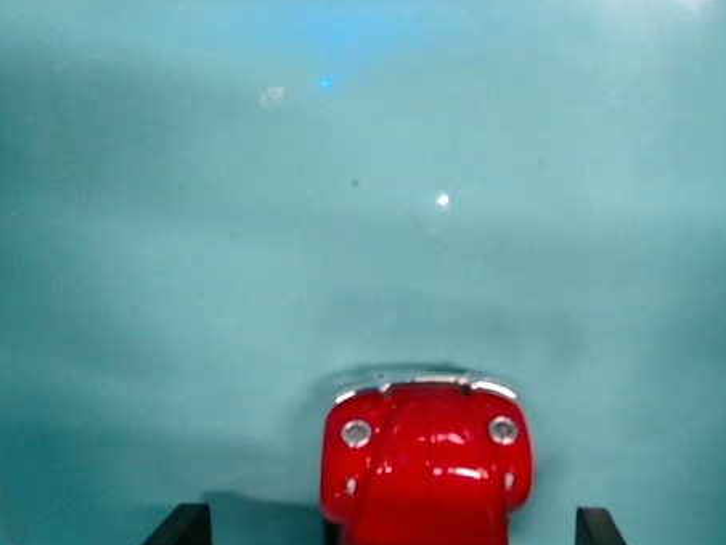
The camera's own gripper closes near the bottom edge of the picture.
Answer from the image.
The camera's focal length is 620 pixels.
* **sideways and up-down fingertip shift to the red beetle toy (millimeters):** 8 to the right / 32 up
